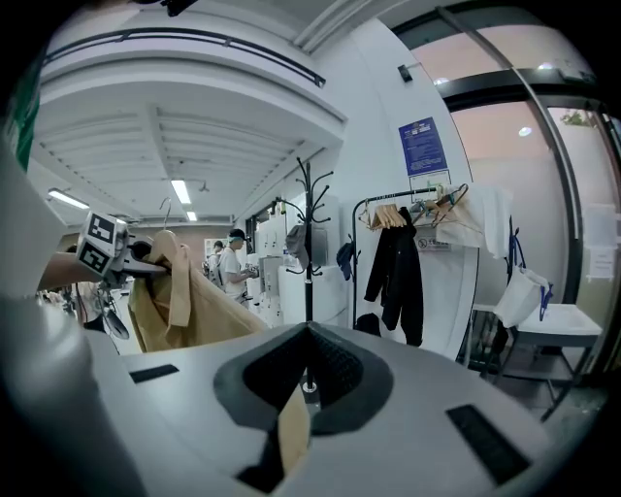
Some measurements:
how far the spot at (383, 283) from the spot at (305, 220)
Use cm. Roughly 82.5 cm.
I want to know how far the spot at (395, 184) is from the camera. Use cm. Roughly 102.6 cm.
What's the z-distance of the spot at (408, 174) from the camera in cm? Roughly 93.1 cm.
